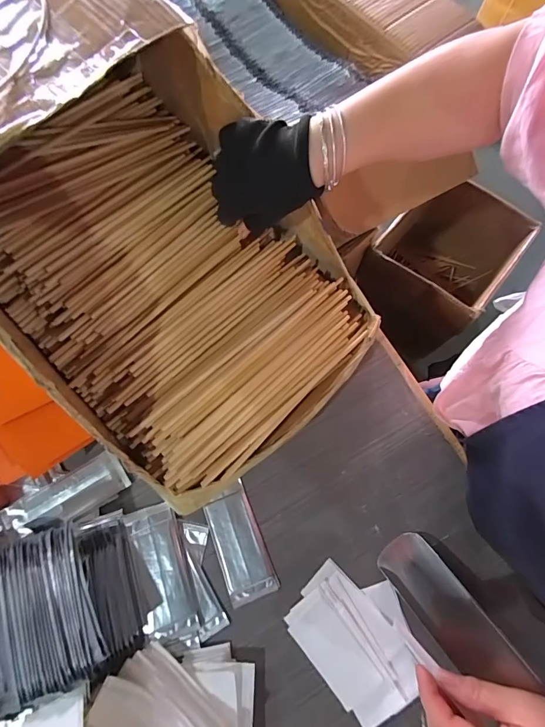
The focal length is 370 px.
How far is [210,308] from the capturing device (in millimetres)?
410

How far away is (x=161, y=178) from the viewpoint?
16.85 inches

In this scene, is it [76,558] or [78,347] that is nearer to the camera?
[76,558]

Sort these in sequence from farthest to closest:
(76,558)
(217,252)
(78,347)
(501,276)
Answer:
(501,276) > (217,252) > (78,347) > (76,558)

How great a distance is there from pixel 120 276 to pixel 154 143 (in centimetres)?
16.7

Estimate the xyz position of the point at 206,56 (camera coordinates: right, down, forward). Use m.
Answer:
(-0.059, -0.274, 0.329)

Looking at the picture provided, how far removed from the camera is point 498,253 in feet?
3.597

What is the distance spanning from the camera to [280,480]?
0.407 meters

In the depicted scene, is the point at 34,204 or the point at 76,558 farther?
the point at 34,204

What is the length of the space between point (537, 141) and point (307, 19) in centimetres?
68.3

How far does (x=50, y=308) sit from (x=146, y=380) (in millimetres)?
123

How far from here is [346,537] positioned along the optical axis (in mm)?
391

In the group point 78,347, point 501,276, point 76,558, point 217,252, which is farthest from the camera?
point 501,276

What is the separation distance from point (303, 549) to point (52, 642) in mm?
235

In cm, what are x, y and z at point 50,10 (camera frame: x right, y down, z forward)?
(-19.0, -30.1, 31.4)

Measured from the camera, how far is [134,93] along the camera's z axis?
436 mm

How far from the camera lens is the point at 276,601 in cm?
37.0

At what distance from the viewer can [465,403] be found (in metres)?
0.347

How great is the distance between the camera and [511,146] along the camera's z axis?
275 millimetres

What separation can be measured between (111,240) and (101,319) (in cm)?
9.0

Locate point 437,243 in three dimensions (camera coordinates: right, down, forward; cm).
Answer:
(50.7, -36.8, 113.3)

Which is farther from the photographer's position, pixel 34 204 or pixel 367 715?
pixel 34 204

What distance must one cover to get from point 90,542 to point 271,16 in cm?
92.2
